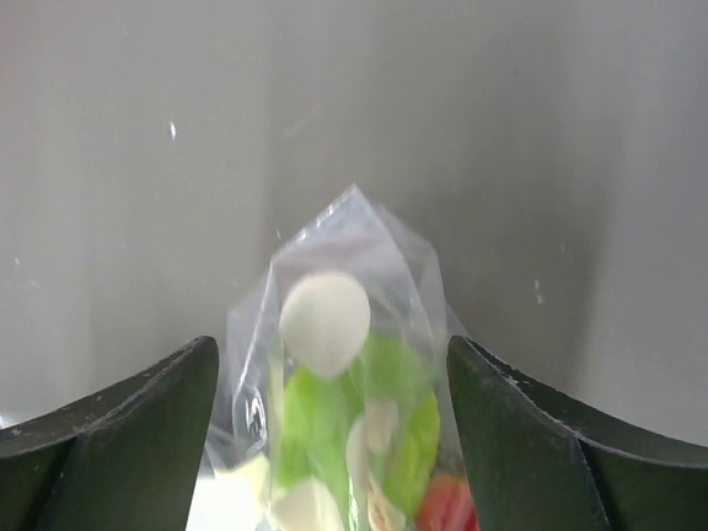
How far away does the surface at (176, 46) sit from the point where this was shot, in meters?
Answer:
I'd say 0.227 m.
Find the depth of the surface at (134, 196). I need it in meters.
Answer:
Looks like 0.249 m.
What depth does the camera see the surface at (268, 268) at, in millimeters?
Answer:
Depth: 217 mm.
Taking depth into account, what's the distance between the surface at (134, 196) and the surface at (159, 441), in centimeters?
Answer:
Just about 18.2 cm.
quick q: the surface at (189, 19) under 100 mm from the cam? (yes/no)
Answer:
No.
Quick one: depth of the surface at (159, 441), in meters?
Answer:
Approximately 0.100 m.
